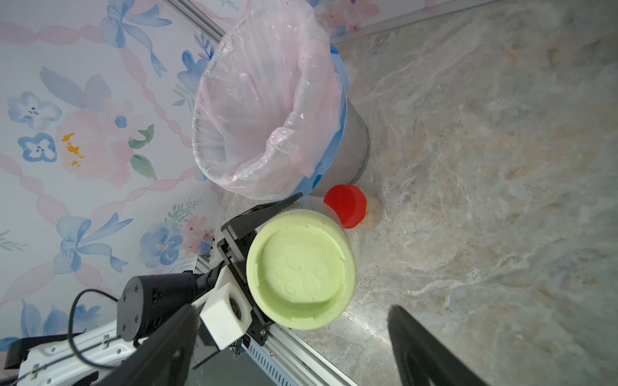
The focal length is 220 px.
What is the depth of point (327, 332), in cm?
47.8
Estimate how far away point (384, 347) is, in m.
0.407
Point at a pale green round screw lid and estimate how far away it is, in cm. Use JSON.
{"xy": [301, 267], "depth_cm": 15.4}
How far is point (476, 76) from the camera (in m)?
0.388
